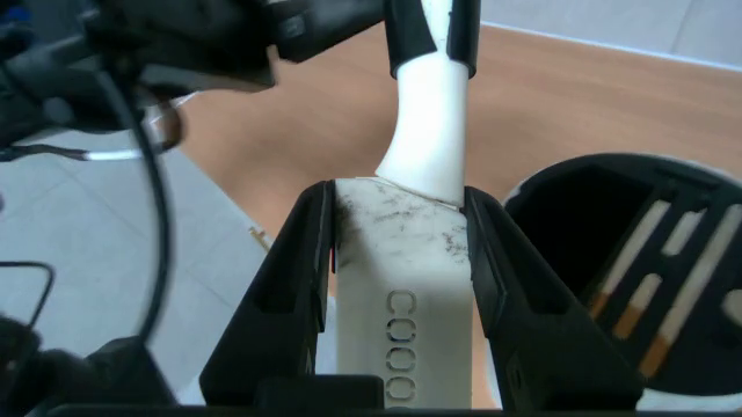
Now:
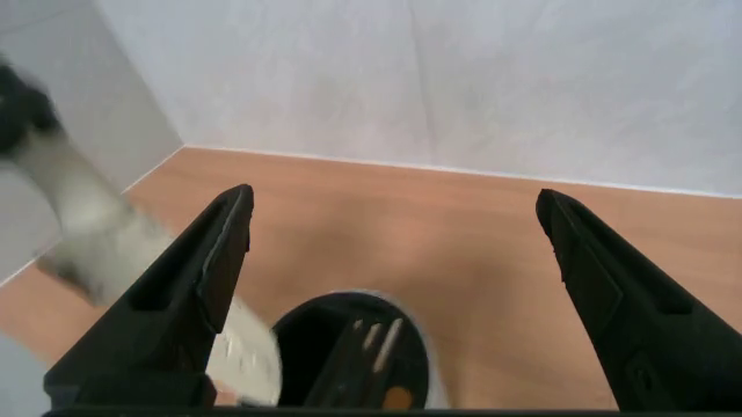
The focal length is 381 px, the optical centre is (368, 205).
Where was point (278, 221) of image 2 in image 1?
hidden
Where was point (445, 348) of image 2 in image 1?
hidden
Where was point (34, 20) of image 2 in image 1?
out of view
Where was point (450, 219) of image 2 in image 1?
[692, 119]
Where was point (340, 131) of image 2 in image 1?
out of view
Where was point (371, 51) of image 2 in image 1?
out of view
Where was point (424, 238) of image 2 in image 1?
[650, 136]
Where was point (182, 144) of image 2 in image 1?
out of view
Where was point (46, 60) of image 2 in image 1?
out of view
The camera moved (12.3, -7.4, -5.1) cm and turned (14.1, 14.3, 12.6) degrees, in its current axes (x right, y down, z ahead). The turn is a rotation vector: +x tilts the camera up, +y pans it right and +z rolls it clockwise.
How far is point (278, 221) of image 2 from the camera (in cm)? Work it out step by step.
Match in image 1: hidden, so can't triangulate
Estimated depth ≈ 73.4 cm
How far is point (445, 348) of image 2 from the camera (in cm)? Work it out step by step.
Match in image 1: hidden, so can't triangulate
Estimated depth ≈ 46.8 cm
